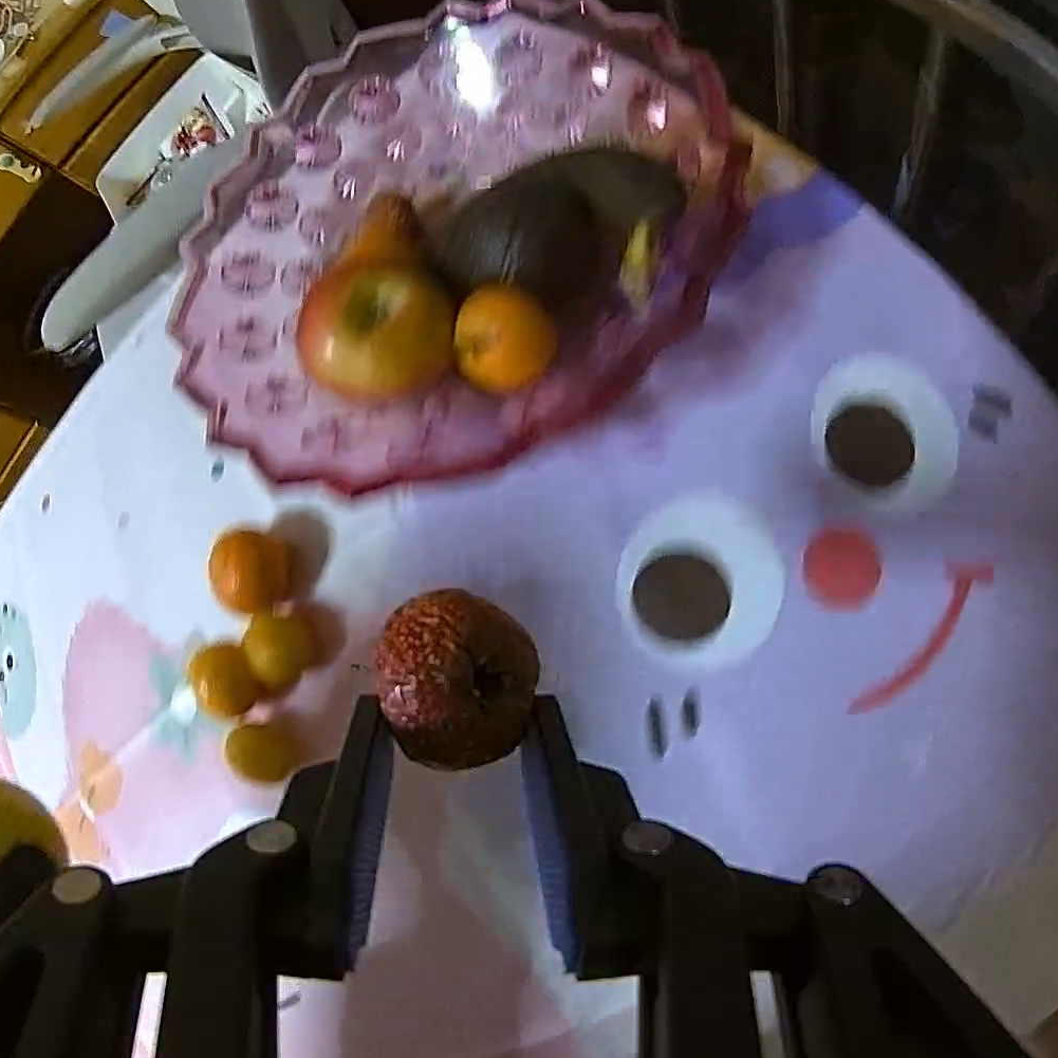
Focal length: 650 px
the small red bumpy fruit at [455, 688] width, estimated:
1.2 in.
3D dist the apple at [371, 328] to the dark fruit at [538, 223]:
3.2 in.
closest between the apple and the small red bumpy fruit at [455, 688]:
The small red bumpy fruit.
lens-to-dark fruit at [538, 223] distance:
9.5 in.
